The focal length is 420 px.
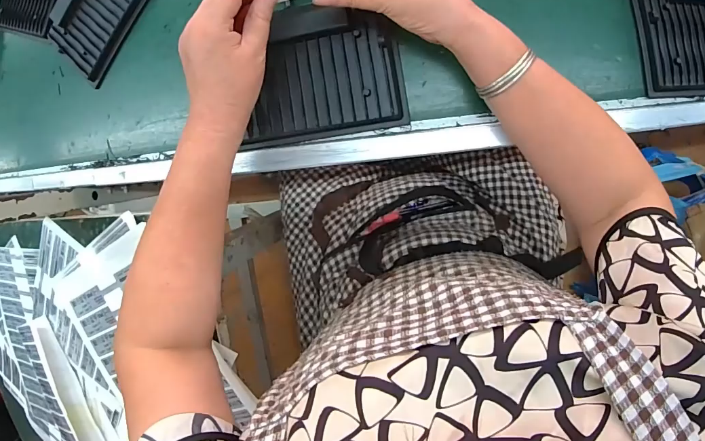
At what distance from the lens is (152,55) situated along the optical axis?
404mm

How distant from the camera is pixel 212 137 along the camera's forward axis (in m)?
0.289

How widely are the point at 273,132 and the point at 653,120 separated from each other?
1.221 feet

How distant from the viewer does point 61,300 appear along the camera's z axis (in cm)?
45.1

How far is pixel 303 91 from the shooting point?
36.0 centimetres

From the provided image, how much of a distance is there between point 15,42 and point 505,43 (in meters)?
0.707

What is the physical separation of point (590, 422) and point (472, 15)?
0.893ft

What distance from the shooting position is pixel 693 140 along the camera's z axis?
3.095ft

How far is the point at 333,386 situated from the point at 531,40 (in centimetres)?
33.0

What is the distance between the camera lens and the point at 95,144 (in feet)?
1.441

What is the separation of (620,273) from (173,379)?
32.5 cm

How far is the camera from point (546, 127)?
11.04 inches

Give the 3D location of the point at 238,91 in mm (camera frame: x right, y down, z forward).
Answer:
(-83, -93, 285)

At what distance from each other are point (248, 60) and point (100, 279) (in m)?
0.321

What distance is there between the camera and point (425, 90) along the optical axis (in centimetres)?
36.0

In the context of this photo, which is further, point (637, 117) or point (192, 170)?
point (637, 117)

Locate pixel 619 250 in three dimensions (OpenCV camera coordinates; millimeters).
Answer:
(193, 30, 256)

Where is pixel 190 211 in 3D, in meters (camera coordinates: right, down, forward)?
(-0.121, -0.004, 0.297)

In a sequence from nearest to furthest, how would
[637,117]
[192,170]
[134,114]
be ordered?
[192,170]
[637,117]
[134,114]

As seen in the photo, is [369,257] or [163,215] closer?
[163,215]

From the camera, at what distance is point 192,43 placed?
0.868ft

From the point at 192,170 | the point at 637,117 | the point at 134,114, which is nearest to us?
the point at 192,170

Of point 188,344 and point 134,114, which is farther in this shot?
point 134,114
